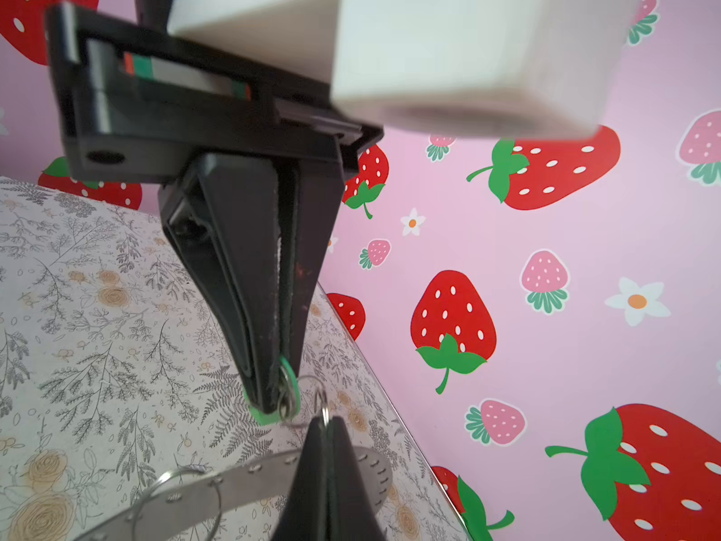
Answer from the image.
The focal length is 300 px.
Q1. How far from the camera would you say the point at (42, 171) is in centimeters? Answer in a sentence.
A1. The point at (42, 171) is at a depth of 49.9 cm.

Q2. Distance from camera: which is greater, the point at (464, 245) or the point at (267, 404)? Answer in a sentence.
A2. Of the point at (464, 245) and the point at (267, 404), the one sitting further away is the point at (464, 245).

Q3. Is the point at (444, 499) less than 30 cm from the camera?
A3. No.

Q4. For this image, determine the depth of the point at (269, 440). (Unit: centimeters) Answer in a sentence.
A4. The z-distance from the camera to the point at (269, 440) is 40.7 cm.

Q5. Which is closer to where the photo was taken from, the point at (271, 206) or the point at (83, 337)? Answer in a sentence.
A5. The nearer to the camera, of the point at (271, 206) and the point at (83, 337), is the point at (271, 206).

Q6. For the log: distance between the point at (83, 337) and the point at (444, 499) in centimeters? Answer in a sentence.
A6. Taking depth into account, the point at (83, 337) and the point at (444, 499) are 59.6 cm apart.

